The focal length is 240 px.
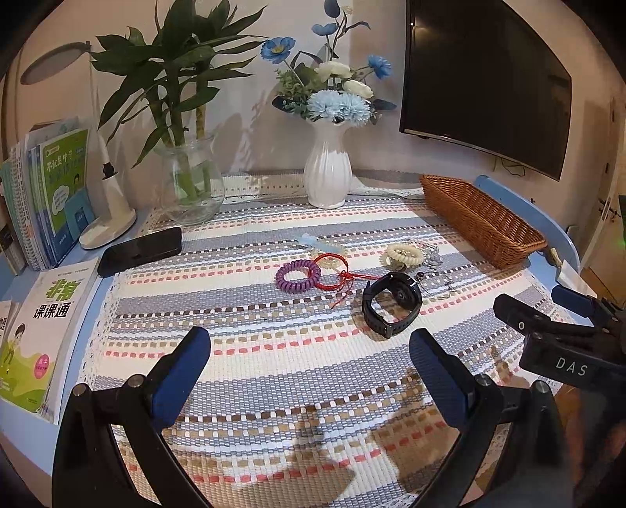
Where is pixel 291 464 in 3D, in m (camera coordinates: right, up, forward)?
(-0.016, -0.156, 0.134)

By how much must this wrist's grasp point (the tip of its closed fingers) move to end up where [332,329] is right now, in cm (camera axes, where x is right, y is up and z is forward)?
(2.2, -3.8, 11.3)

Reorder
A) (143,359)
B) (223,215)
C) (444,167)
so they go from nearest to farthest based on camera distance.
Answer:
(143,359) < (223,215) < (444,167)

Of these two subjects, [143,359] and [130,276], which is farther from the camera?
[130,276]

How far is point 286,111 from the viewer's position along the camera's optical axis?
1.218 ft

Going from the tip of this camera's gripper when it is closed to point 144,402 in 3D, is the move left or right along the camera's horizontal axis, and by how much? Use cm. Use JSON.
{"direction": "left", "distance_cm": 5.4}

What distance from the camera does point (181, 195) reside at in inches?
14.25

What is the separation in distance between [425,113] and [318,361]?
1.641 feet

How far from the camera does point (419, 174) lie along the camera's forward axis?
58.9 cm

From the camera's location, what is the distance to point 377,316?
0.229 m

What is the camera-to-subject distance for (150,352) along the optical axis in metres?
0.200

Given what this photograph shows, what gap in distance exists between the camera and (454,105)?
387 millimetres

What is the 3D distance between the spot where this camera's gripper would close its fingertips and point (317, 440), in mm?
111

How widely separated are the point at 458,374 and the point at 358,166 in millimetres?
566

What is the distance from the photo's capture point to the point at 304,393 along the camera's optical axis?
0.610 ft

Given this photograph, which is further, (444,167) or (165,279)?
(444,167)

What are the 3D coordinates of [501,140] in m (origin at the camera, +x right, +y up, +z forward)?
(0.534, 0.336, 0.455)

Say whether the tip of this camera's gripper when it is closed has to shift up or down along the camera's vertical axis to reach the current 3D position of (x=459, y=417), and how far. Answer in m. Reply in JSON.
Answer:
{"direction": "down", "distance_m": 0.017}

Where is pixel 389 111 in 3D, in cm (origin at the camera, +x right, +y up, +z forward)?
(18.7, 35.7, 47.6)

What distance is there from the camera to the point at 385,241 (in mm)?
378

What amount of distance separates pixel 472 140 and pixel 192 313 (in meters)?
0.677

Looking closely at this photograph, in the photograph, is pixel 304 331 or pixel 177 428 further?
pixel 304 331

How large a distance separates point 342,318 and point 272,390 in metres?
0.109

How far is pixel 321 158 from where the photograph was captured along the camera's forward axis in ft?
1.312

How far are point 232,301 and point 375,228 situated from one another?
0.269 meters

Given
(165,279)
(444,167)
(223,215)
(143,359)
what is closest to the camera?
(143,359)

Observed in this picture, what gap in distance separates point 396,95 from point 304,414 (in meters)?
0.621
